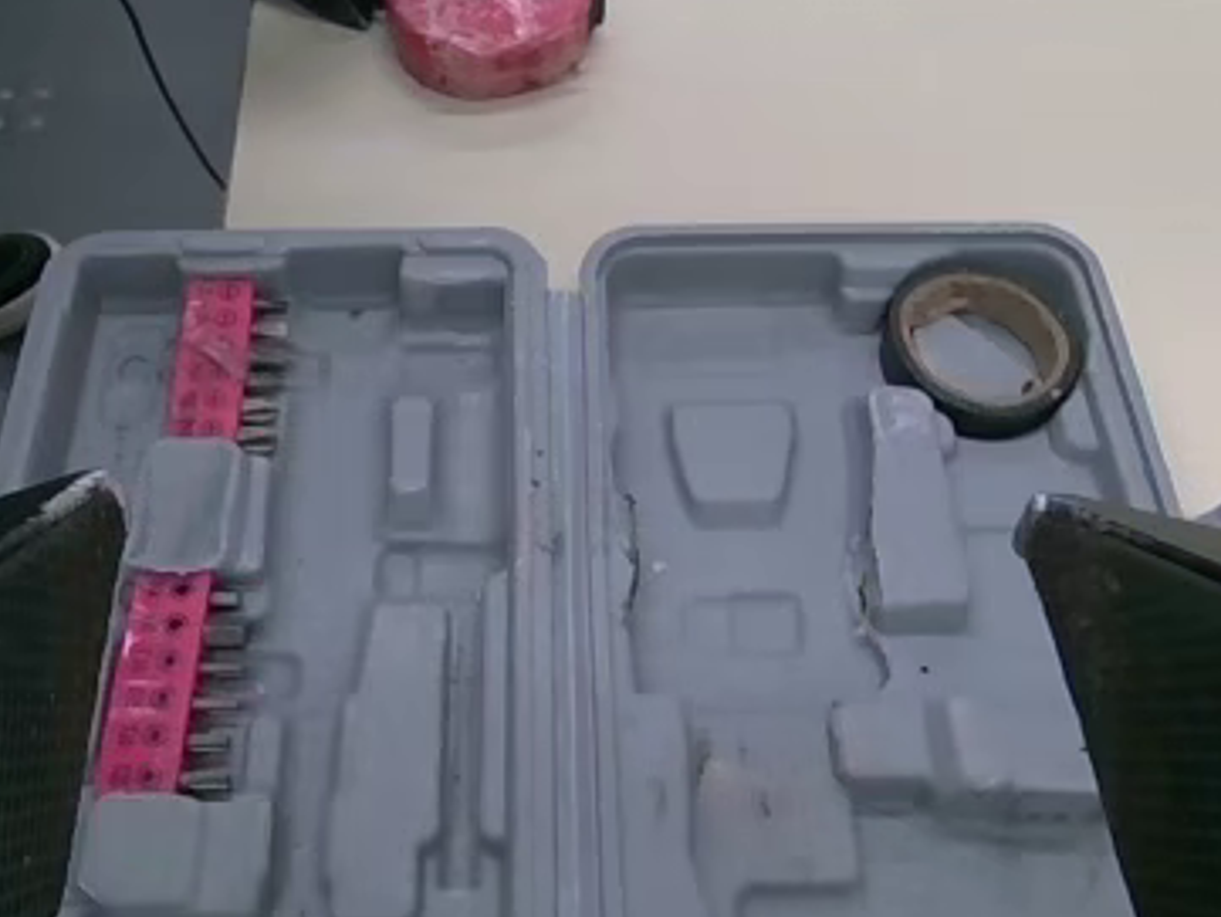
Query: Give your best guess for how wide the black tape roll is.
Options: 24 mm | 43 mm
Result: 43 mm
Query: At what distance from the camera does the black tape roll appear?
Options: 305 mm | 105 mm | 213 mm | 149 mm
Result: 305 mm
